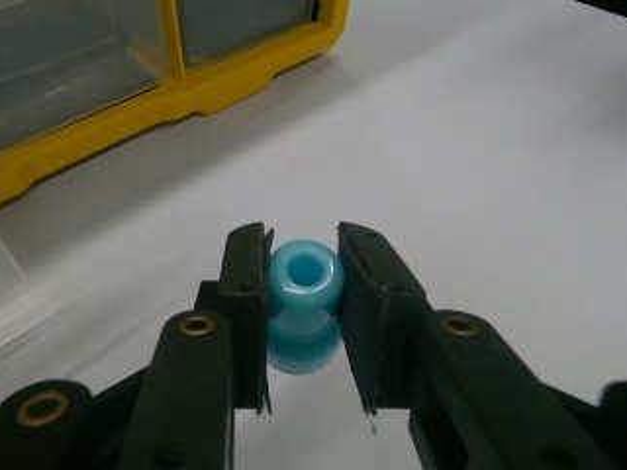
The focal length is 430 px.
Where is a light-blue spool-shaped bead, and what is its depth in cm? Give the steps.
Position in the image: (306, 269)
Edges: (306, 241), (306, 373)
Size in the image = 373 − 241 = 132 px
Real size ≈ 3.0 cm
Distance = focal length × real size / size in the image = 430 × 3.0 / 132 = 9.8 cm
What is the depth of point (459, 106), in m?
0.285
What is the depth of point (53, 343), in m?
0.175
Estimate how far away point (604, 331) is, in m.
0.184
